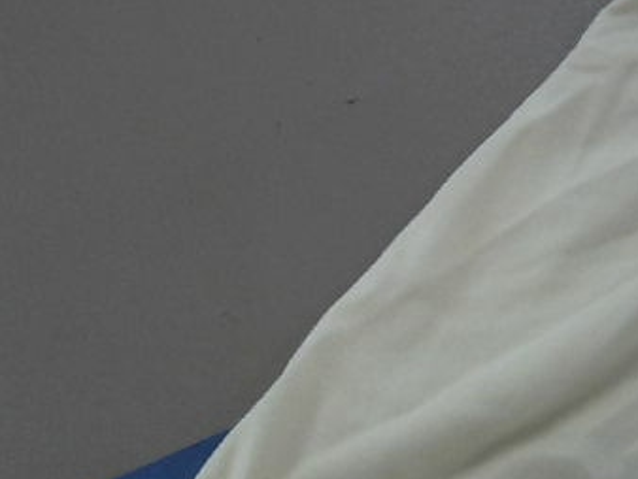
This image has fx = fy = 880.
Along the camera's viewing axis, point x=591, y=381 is 19.1 cm out.
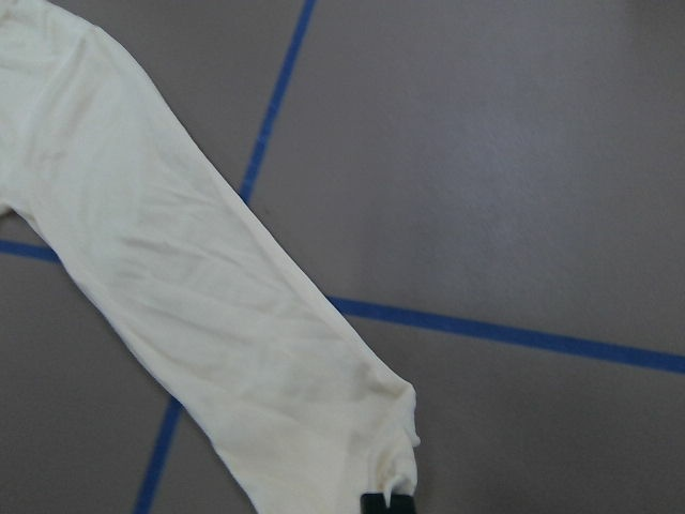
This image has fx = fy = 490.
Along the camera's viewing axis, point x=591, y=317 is 28.5 cm out.
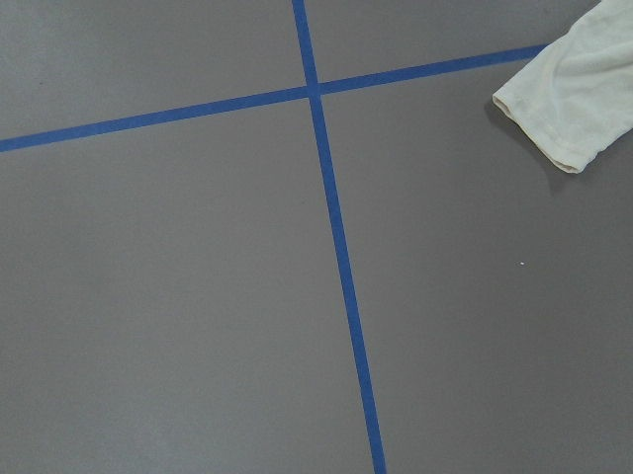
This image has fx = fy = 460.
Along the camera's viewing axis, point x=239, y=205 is 38.8 cm out.
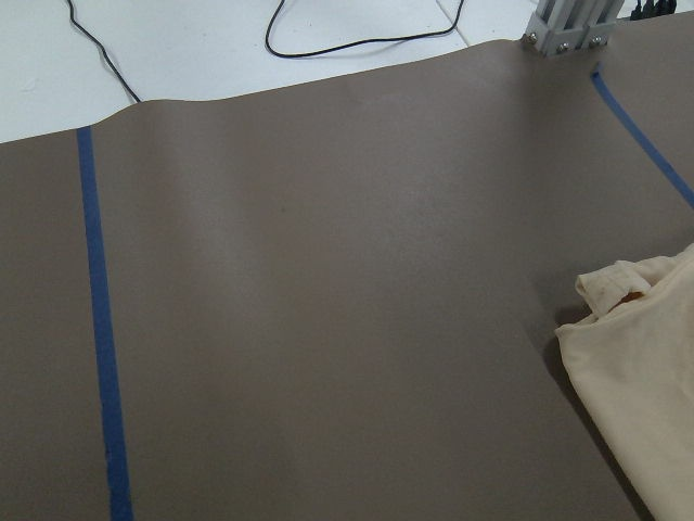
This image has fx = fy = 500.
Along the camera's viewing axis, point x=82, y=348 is 28.3 cm out.
